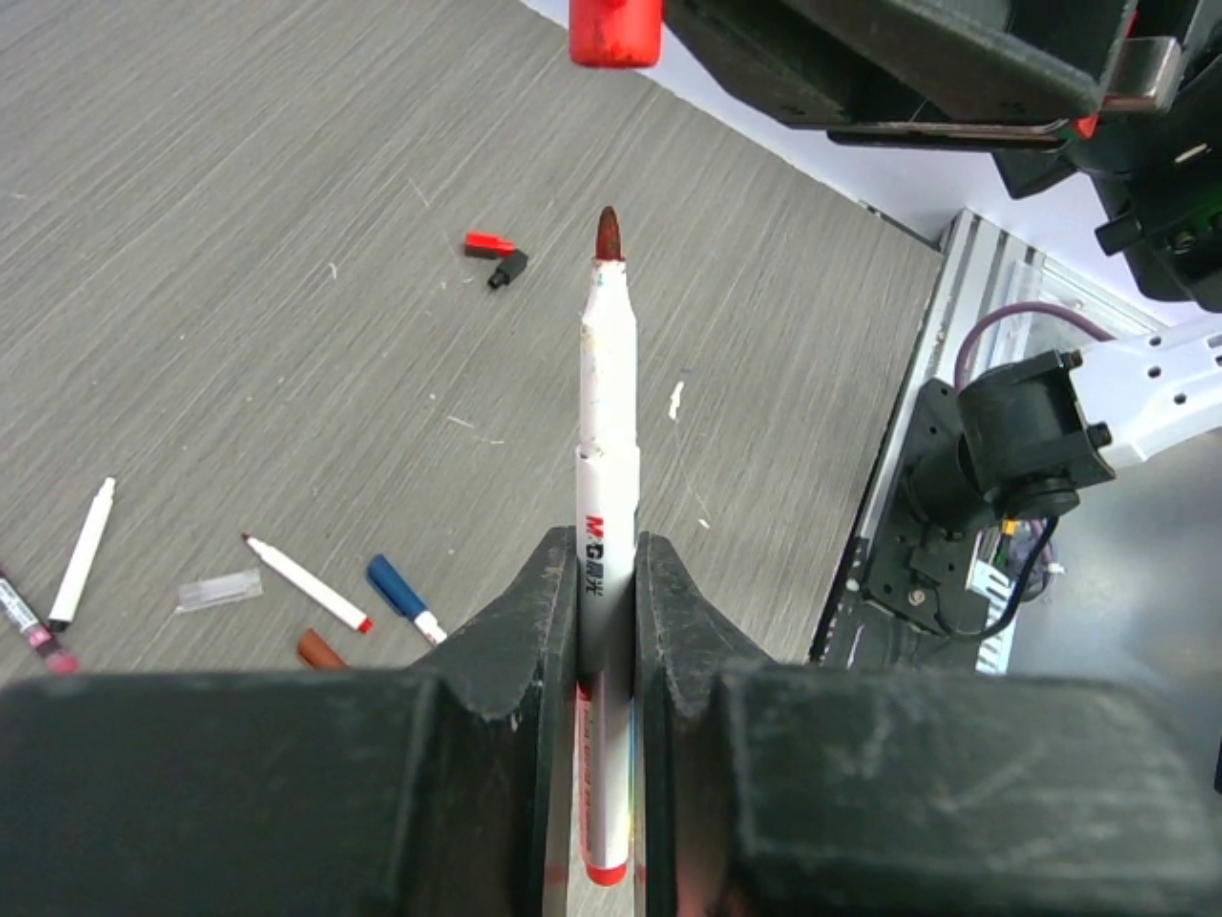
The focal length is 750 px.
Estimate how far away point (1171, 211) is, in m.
0.215
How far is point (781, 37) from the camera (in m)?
0.114
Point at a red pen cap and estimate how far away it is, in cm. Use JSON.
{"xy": [613, 33], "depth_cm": 8.6}
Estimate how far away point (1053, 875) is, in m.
0.030
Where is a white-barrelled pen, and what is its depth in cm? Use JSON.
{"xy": [73, 581], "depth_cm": 37.9}
